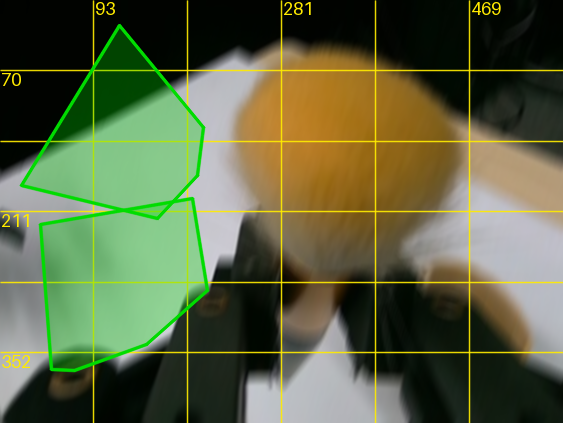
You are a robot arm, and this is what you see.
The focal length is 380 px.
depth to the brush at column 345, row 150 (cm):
5
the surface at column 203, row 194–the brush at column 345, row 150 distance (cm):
39
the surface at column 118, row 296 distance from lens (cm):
36
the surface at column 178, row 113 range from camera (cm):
55
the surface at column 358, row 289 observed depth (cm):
8
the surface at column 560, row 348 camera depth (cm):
28
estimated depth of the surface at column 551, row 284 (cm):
31
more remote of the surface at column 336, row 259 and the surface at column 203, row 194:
surface at column 203, row 194
